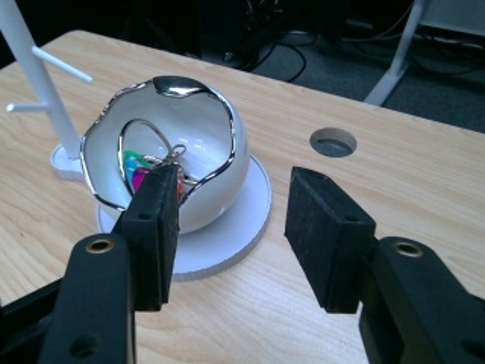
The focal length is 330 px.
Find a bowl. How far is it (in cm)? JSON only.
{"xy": [168, 122], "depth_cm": 30.8}
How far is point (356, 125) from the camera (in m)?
0.378
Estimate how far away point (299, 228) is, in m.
0.097
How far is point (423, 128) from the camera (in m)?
0.362
